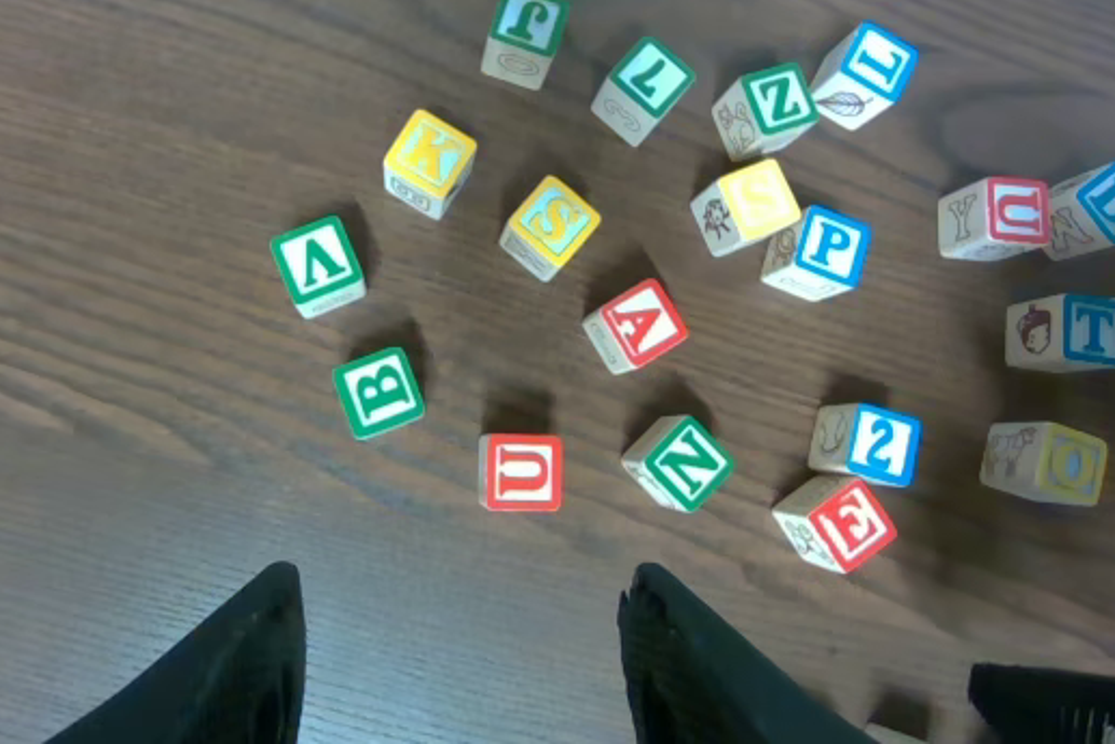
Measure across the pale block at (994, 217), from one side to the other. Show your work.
True size ≈ 3.8 cm
Edges: (994, 177), (994, 259)
Apparent size = 259 - 177 = 82 px
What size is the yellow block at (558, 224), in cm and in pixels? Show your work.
True size ≈ 2.9 cm
Edges: (529, 199), (581, 244)
Apparent size = √((581 - 529)² + (244 - 199)²) = 69 px
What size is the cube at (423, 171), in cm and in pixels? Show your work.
True size ≈ 3.7 cm
Edges: (406, 200), (451, 127)
Apparent size = √((451 - 406)² + (200 - 127)²) = 86 px
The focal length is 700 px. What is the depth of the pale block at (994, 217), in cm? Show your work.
Distance = focal length · true size / apparent size = 700 · 3.8 / 82 = 32.4 cm
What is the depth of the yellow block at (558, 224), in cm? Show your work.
Distance = focal length · true size / apparent size = 700 · 2.9 / 69 = 29.4 cm
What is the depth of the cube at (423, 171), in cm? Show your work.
Distance = focal length · true size / apparent size = 700 · 3.7 / 86 = 30.1 cm
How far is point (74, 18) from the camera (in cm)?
32.0
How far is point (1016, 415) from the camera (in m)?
0.335
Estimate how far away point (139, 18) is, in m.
0.323
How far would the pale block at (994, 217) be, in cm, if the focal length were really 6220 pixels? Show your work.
Distance = focal length · true size / apparent size = 6220 · 3.8 / 82 = 288.2 cm
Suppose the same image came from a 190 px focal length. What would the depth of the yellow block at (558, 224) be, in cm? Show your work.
Distance = focal length · true size / apparent size = 190 · 2.9 / 69 = 8.0 cm
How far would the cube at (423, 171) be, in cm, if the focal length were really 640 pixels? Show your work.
Distance = focal length · true size / apparent size = 640 · 3.7 / 86 = 27.5 cm
